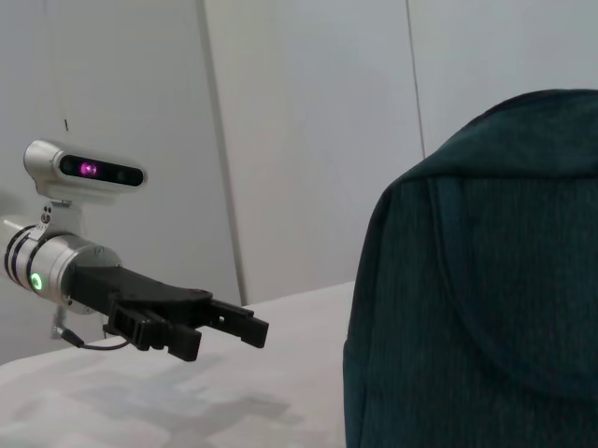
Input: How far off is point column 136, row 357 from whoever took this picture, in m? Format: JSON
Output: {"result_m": 0.647}
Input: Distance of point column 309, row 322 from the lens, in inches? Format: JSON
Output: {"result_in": 27.3}
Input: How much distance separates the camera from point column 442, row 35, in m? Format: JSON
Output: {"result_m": 0.692}
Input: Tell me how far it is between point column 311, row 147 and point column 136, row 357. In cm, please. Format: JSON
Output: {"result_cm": 49.4}
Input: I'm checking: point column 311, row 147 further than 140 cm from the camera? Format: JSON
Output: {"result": false}
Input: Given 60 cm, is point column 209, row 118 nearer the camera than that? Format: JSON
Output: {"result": false}
